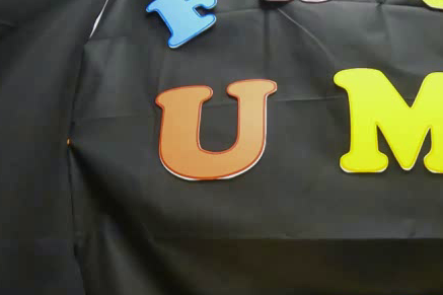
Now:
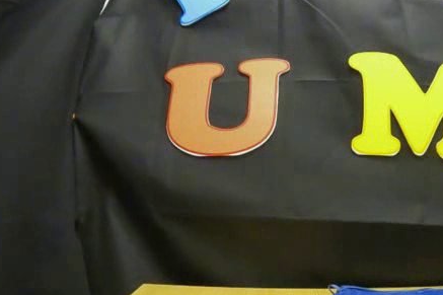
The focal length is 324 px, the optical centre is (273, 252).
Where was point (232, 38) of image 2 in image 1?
[220, 59]
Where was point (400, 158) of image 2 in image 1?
[389, 174]
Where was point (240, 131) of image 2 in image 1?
[231, 154]
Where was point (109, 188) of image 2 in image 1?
[106, 212]
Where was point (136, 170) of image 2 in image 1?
[131, 195]
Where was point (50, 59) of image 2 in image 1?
[43, 85]
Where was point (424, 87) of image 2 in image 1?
[409, 101]
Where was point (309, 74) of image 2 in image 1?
[296, 93]
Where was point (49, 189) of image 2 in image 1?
[47, 213]
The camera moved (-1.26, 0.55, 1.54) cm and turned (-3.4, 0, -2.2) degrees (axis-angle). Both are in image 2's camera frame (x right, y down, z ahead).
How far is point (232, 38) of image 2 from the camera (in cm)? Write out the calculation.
In image 1: (220, 59)
Lens distortion: too large to triangulate
Estimated depth ≈ 64.6 cm
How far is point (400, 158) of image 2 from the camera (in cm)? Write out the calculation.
In image 1: (389, 174)
Lens distortion: too large to triangulate
Estimated depth ≈ 64.2 cm
